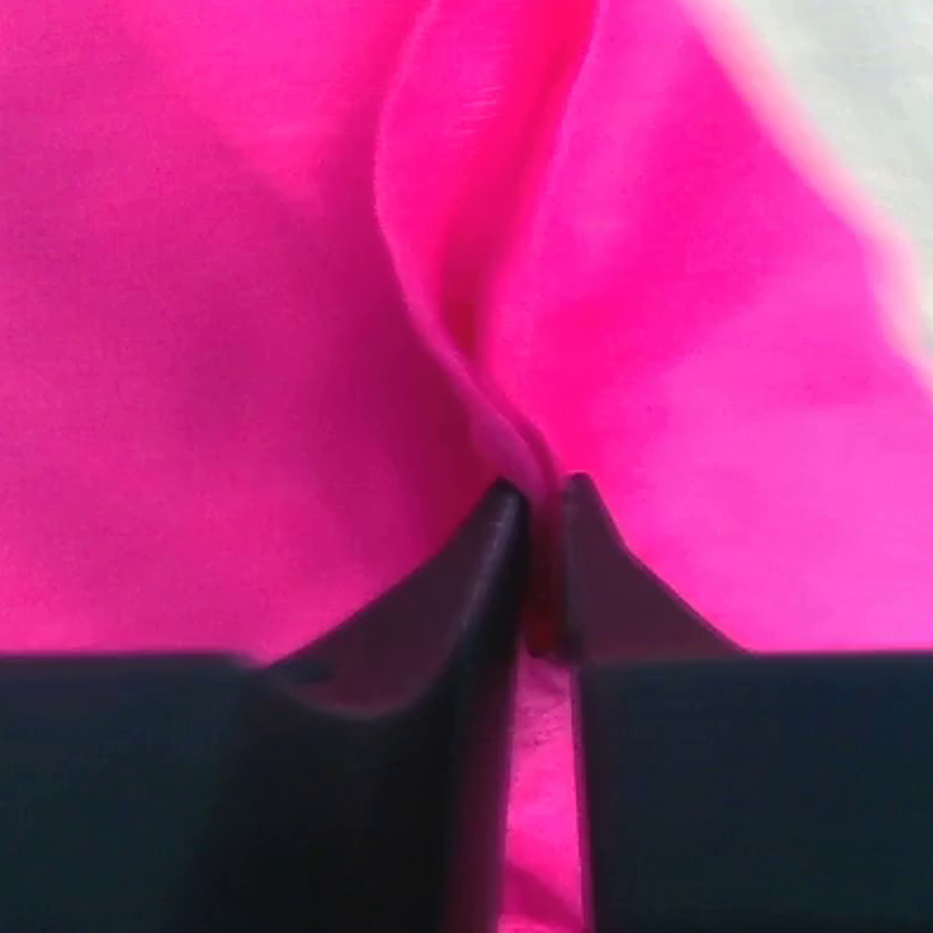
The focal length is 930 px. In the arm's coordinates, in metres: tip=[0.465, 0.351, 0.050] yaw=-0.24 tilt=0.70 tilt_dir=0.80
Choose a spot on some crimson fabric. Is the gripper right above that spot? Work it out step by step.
Crimson fabric: pixel (296, 175)
Going straight down, the gripper lands at: (513, 466)
Error right in the image ~ -0.030 m
Error up in the image ~ 0.050 m
Image right, in the arm's axes = (cos(yaw), sin(yaw)) = (cos(-0.24), sin(-0.24)) = (0.971, -0.238)
Image up, in the arm's axes = (-sin(yaw), cos(yaw)) = (0.238, 0.971)
Move = error right * image right + error up * image up = -0.030 * (0.971, -0.238) + 0.050 * (0.238, 0.971) = (-0.017, 0.056) m
New position = tip + move = (0.465, 0.351) + (-0.017, 0.056) = (0.448, 0.407) m
Distance to move = sqrt((-0.017)**2 + 0.056**2) = 0.059 m
Lined up (within 0.02 m)? 0.059 >= 0.02, so no
